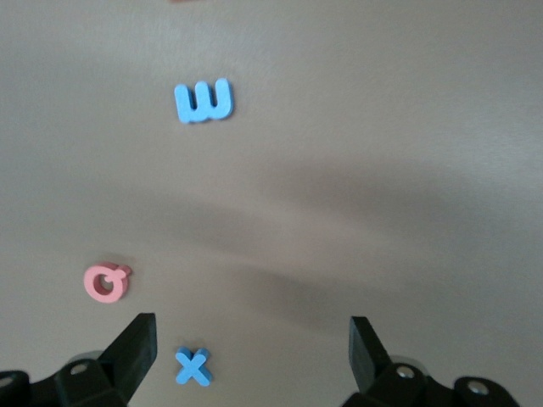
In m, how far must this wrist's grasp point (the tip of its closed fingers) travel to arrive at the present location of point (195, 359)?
0.131

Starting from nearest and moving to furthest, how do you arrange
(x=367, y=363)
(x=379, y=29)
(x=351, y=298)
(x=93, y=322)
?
(x=367, y=363)
(x=379, y=29)
(x=351, y=298)
(x=93, y=322)

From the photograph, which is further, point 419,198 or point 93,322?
point 93,322

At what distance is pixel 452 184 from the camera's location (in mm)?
219

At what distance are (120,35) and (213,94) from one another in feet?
0.239

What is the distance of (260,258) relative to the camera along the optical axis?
24.7 cm

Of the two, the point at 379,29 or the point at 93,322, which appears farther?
the point at 93,322

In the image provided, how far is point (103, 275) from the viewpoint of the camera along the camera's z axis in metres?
0.264

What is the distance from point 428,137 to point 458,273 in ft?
0.328

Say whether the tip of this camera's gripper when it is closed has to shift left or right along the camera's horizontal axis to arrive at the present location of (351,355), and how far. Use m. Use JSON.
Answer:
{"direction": "right", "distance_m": 0.045}

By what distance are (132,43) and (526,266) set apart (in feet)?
1.016

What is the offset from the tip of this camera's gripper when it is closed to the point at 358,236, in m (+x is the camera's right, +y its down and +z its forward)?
(0.070, -0.041, 0.071)

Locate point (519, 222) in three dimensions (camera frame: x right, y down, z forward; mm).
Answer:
(166, 10, 221)

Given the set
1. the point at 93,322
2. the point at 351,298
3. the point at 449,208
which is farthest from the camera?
the point at 93,322

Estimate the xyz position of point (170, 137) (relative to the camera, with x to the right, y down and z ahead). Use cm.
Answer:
(-7.2, -4.9, 23.0)

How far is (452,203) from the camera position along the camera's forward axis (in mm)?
222

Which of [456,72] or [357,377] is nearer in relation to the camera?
[357,377]

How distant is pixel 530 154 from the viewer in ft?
0.688

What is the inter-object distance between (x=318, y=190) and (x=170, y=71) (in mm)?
128

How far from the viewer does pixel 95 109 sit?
0.231 m

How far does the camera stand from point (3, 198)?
256 mm

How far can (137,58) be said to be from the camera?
21.9 cm

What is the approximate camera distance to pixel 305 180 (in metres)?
0.228

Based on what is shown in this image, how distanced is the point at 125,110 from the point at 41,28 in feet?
0.248

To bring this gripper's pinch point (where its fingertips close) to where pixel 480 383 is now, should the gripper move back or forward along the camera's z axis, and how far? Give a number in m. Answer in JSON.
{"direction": "back", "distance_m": 0.069}

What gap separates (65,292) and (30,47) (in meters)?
0.188

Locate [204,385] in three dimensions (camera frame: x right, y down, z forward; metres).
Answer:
(-0.058, 0.149, 0.272)
